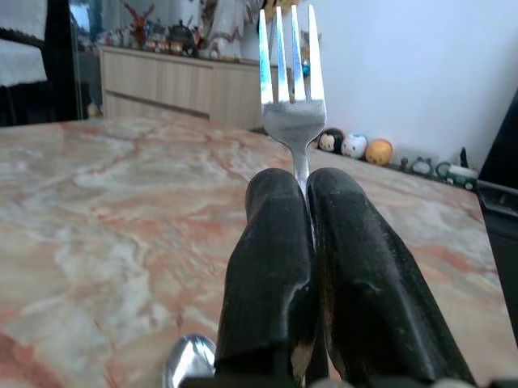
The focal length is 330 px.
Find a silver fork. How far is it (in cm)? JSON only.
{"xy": [294, 124], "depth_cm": 11.5}
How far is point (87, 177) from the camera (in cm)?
50.4
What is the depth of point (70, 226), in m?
0.373
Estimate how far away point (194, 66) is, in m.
1.118
